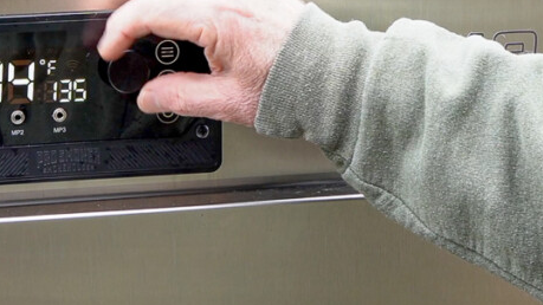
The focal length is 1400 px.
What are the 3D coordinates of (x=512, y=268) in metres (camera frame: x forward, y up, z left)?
(0.93, -0.08, -0.16)

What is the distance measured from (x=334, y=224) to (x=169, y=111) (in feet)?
0.51

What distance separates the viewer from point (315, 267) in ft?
3.40

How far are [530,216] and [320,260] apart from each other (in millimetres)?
190

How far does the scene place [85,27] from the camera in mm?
956

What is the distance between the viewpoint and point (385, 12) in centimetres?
104

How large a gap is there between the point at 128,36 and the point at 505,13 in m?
0.31

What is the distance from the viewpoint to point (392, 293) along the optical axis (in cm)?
106

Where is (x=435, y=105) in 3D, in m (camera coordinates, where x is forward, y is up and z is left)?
(0.91, 0.03, -0.11)

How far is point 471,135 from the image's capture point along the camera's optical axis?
91 centimetres

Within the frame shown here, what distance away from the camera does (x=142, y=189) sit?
3.29 ft

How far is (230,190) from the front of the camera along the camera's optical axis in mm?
1033

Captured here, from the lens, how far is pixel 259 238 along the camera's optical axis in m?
1.02

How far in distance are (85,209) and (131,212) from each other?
1.3 inches

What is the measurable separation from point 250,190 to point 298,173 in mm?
42

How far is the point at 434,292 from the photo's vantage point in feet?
3.51

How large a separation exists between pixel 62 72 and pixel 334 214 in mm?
228

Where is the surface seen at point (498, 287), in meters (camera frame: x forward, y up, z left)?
(1.09, -0.11, -0.18)
